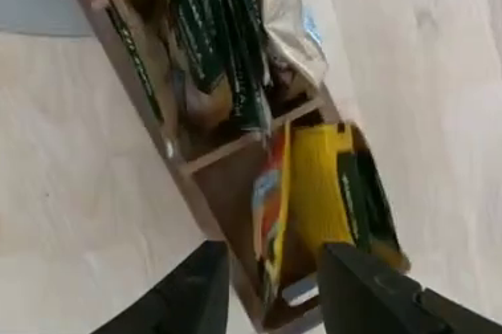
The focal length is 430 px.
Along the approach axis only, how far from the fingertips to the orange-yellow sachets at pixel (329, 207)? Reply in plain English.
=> 4.7 cm along the approach axis.
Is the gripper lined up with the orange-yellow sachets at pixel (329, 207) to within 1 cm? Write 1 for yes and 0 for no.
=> 0
